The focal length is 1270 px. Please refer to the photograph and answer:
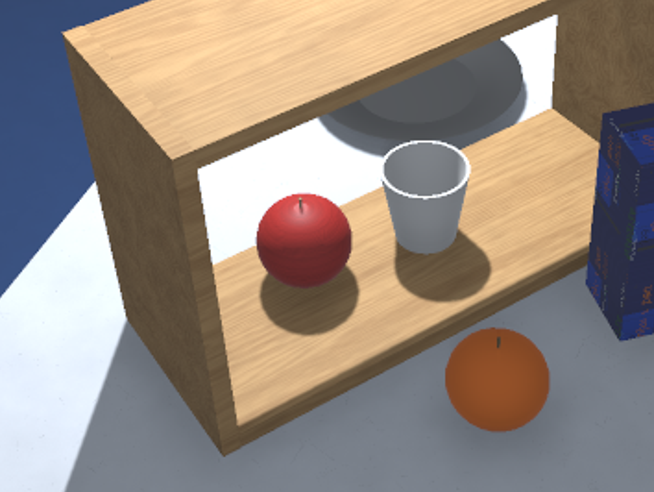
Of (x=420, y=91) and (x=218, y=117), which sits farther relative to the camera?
(x=420, y=91)

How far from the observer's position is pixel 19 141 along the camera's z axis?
2429mm

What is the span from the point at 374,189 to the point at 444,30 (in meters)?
0.35

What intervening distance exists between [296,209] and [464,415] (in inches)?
8.69

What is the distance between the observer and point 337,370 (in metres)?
1.04

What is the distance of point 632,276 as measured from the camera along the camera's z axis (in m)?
1.02

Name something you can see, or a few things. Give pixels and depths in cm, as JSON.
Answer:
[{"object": "cup", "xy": [425, 176], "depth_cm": 114.4}]

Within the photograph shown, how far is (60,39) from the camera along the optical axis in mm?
2678

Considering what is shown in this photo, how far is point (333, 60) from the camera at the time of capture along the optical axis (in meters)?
0.86

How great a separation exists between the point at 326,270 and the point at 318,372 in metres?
0.09

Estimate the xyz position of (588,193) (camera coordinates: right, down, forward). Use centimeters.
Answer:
(23.9, -4.9, 117.6)

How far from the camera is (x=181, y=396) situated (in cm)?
104.6

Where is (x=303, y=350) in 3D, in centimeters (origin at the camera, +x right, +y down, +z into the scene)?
(-1.9, 8.5, 105.7)

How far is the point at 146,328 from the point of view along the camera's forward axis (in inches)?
41.68

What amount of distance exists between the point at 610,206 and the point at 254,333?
0.31 m

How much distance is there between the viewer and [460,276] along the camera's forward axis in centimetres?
110.8
